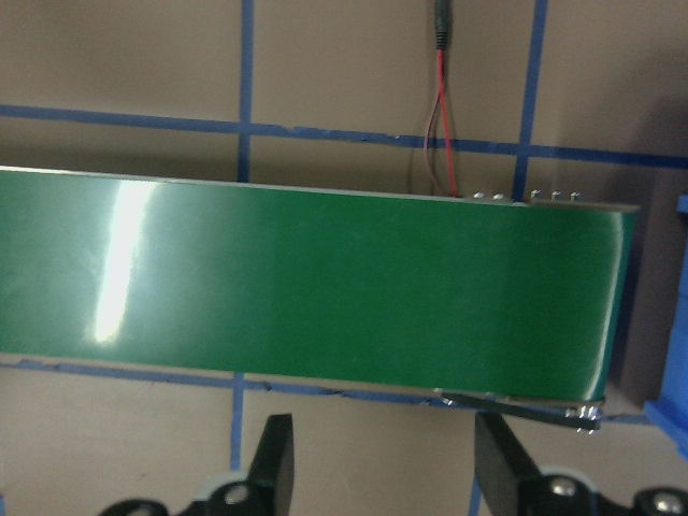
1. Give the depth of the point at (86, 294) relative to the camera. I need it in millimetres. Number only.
390
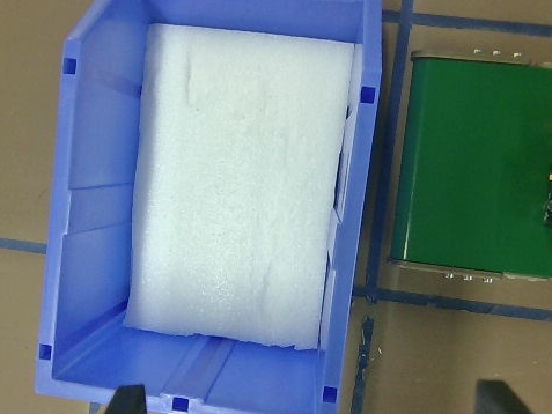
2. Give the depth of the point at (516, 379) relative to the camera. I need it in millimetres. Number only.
469
